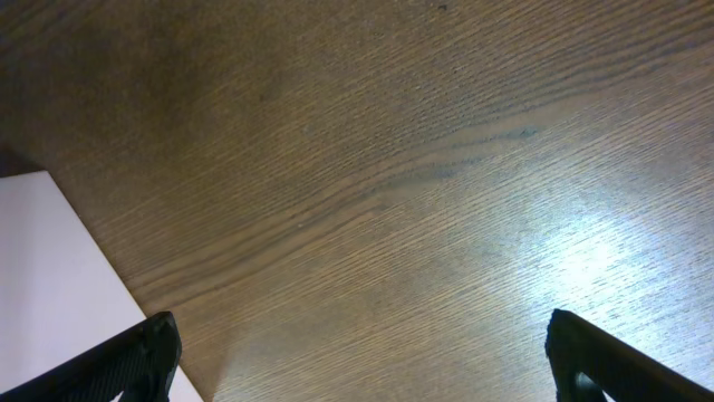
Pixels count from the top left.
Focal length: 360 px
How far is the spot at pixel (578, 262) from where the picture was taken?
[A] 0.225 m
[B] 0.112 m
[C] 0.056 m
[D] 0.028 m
[A]

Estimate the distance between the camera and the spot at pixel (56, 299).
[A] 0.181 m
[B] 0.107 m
[A]

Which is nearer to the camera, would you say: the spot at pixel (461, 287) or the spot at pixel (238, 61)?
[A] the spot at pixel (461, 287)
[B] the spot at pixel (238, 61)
[B]

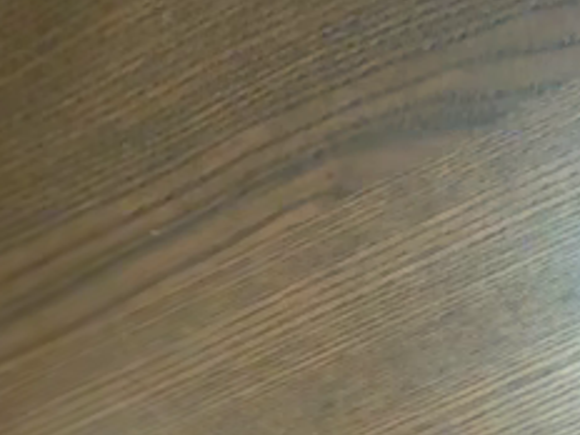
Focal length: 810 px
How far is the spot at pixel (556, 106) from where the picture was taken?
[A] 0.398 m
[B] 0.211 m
[B]

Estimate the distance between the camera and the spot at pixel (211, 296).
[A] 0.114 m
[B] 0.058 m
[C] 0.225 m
[C]

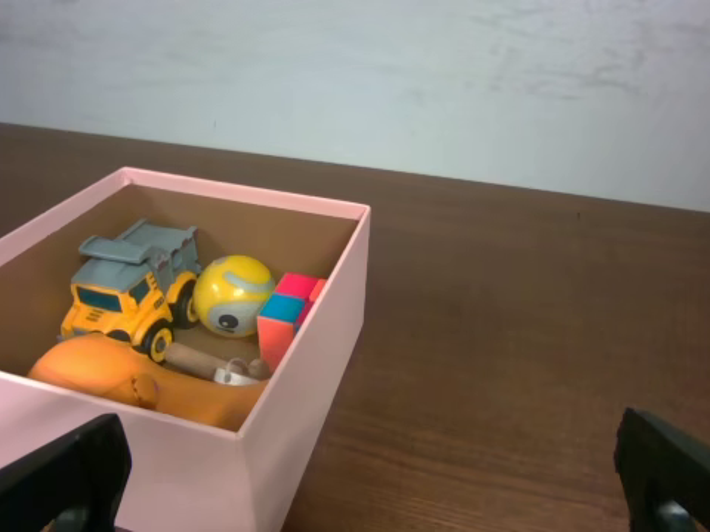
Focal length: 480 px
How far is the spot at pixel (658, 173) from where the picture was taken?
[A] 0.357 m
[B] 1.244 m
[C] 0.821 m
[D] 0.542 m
[D]

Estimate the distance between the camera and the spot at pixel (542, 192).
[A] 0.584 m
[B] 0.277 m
[A]

